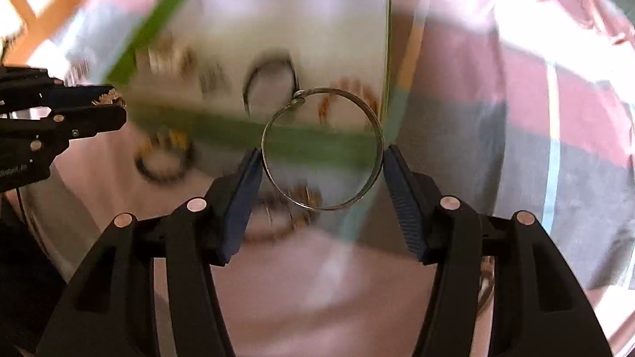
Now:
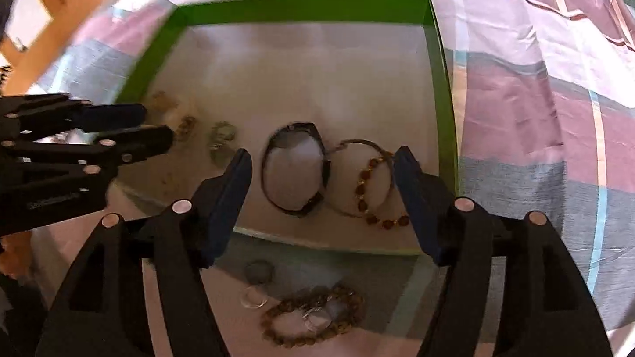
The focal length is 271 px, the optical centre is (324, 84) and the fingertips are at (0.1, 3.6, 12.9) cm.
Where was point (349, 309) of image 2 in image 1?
[306, 210]
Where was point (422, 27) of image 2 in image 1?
out of view
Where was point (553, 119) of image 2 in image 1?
[500, 73]
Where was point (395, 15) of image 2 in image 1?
out of view
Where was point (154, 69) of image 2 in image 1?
[159, 26]
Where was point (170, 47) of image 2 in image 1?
[175, 8]
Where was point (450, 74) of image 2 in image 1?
[406, 30]
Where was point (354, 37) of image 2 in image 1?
out of view
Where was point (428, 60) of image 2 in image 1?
[389, 18]
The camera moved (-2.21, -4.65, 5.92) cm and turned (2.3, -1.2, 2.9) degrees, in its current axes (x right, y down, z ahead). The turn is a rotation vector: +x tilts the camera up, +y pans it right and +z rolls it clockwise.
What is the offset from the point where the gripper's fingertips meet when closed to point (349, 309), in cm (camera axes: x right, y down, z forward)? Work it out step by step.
Same point in image 1: (306, 210)
Lens distortion: too large to triangulate
Depth by eye ≈ 14.1 cm
Right of the camera ≈ 1.7 cm
Down from the camera ≈ 15.9 cm
Offset = (right, down, depth) - fingertips = (1.7, 15.9, 14.1) - (0.1, 3.6, 12.9) = (1.6, 12.3, 1.2) cm
Would closing now pinch that exact spot? no
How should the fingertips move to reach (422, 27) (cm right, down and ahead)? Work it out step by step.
Same point in image 1: out of view, so can't triangulate
Depth by eye ≈ 24.8 cm
Right of the camera ≈ 9.5 cm
Down from the camera ≈ -5.5 cm
Offset = (right, down, depth) - fingertips = (9.5, -5.5, 24.8) - (0.1, 3.6, 12.9) = (9.4, -9.1, 11.9) cm
Would closing now pinch that exact spot? no
